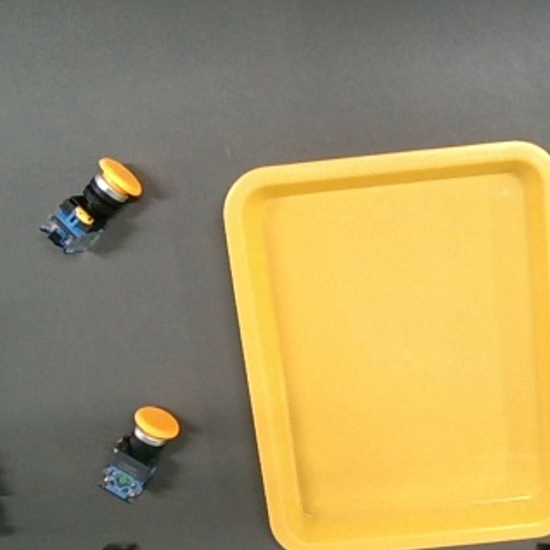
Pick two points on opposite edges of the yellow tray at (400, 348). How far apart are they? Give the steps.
True size: about 33.3 cm
Edges: (388, 155), (426, 549)
Size in pixels = sqrt((426 - 388)^2 + (549 - 155)^2) = 396 px
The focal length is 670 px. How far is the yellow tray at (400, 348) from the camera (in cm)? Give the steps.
Distance = focal length * true size / size in pixels = 670 * 33.3 / 396 = 56.3 cm
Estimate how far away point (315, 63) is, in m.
0.529
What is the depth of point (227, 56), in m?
0.529
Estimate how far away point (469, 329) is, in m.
0.566
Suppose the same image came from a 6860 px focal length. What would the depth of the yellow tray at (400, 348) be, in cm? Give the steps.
Distance = focal length * true size / size in pixels = 6860 * 33.3 / 396 = 576.9 cm
